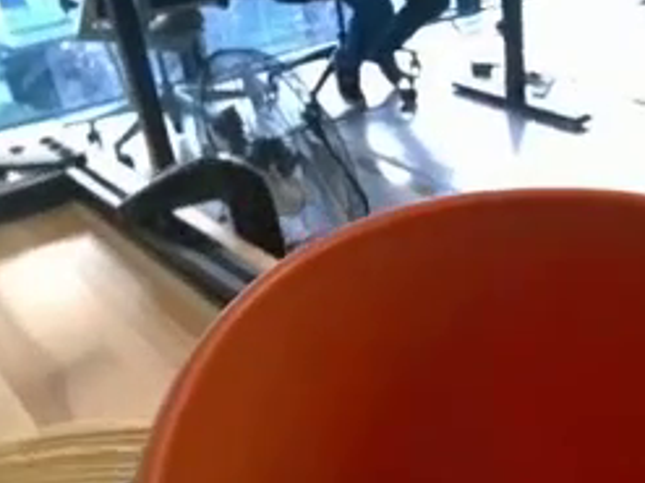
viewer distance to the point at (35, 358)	16 inches
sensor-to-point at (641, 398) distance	4 inches
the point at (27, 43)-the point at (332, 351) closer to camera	the point at (332, 351)
